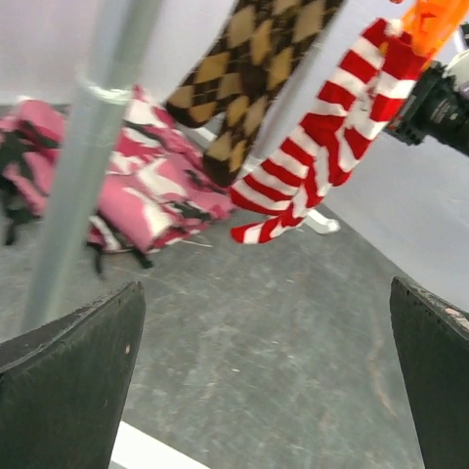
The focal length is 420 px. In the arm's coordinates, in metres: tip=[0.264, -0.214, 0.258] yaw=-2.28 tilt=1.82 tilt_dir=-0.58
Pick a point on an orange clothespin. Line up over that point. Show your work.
Orange clothespin: at (433, 19)
Going straight down, the gripper lands: below the picture
Offset right in the picture ≈ 0.091 m
Offset up in the picture ≈ 0.253 m
Picture right, in the arm's axes = (cos(yaw), sin(yaw)) = (cos(-2.28), sin(-2.28)) = (-0.651, -0.759)
Picture up, in the arm's axes = (-sin(yaw), cos(yaw)) = (0.759, -0.651)
Move = offset right * picture right + offset up * picture up = 0.091 * (-0.651, -0.759) + 0.253 * (0.759, -0.651) = (0.133, -0.234) m
Target = tip + move = (0.264, -0.214) + (0.133, -0.234) = (0.397, -0.448) m
Distance to move = sqrt(0.133^2 + (-0.234)^2) = 0.269 m
Lined up before moving (within 0.02 m)? 0.269 >= 0.02, so no
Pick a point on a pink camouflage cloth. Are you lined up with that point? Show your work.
Pink camouflage cloth: at (162, 202)
Going straight down, the gripper lands: below the picture
Offset right in the picture ≈ -0.047 m
Offset up in the picture ≈ 0.325 m
Picture right, in the arm's axes = (cos(yaw), sin(yaw)) = (cos(-2.28), sin(-2.28)) = (-0.651, -0.759)
Picture up, in the arm's axes = (-sin(yaw), cos(yaw)) = (0.759, -0.651)
Move = offset right * picture right + offset up * picture up = -0.047 * (-0.651, -0.759) + 0.325 * (0.759, -0.651) = (0.277, -0.176) m
Target = tip + move = (0.264, -0.214) + (0.277, -0.176) = (0.541, -0.390) m
Distance to move = sqrt(0.277^2 + (-0.176)^2) = 0.328 m
Lined up (within 0.02 m)? 0.328 >= 0.02, so no
